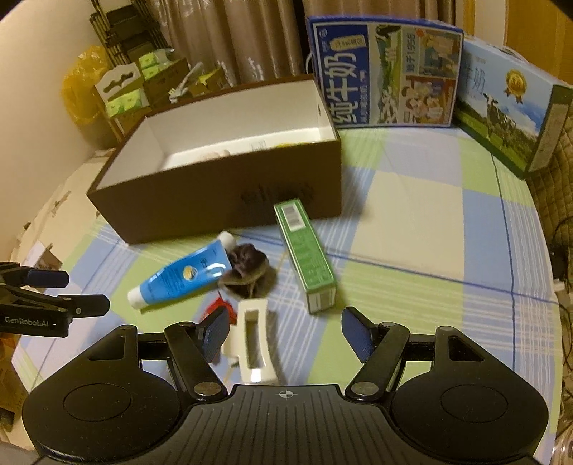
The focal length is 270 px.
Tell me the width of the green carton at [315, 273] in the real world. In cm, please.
roughly 3.1 cm

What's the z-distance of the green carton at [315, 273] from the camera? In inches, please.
It's roughly 9.6 in from the lens.

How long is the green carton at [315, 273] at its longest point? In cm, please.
Somewhere around 12.5 cm.

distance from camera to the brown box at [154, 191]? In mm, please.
It's 298 mm away.

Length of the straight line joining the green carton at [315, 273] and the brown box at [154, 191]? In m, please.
Around 0.218 m, point to point.

